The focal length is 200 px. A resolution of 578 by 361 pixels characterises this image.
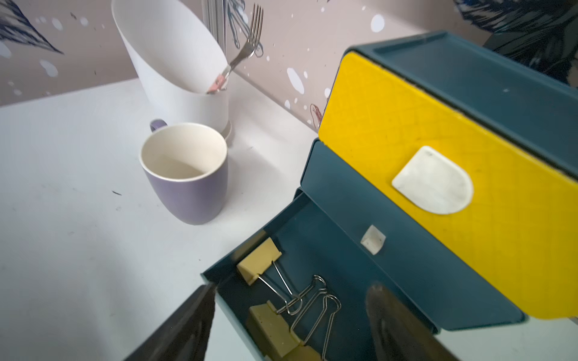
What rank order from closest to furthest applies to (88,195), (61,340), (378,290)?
(378,290)
(61,340)
(88,195)

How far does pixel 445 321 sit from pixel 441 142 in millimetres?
144

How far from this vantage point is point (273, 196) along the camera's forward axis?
1.065ft

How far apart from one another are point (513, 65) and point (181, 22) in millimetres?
407

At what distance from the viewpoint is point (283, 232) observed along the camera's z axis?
0.289m

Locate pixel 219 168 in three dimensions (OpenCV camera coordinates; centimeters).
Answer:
(-7.1, -1.0, 20.5)

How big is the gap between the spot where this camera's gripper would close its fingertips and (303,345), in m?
0.165

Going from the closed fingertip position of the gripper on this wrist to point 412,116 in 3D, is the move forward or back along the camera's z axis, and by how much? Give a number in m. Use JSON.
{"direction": "forward", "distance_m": 0.026}

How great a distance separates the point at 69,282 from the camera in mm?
207

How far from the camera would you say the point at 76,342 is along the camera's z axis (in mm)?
183

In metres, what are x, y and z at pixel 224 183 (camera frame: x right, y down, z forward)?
(-0.075, 0.005, 0.233)

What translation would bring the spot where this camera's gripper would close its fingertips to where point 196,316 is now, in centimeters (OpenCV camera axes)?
(-3.7, 0.0, -1.5)

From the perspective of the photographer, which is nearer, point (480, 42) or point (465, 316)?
point (465, 316)

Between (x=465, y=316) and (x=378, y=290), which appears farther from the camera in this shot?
(x=465, y=316)

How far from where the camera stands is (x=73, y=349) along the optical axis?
0.180m

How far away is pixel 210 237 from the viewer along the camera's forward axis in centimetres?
26.5

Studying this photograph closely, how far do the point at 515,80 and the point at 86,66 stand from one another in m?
0.663

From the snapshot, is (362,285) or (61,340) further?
(362,285)

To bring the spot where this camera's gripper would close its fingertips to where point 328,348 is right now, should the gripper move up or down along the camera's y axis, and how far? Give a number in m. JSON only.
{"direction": "down", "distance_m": 0.121}

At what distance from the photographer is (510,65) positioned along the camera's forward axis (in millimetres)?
208

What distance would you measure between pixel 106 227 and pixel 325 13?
0.473 m

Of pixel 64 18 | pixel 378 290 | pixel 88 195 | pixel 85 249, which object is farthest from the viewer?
pixel 64 18

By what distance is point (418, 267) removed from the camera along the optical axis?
0.165 m

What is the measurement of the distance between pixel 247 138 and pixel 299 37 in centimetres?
23.6

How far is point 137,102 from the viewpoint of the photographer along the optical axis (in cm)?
39.3

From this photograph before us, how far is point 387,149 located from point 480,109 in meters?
0.050

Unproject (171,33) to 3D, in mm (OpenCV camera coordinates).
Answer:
(-172, -197, 295)
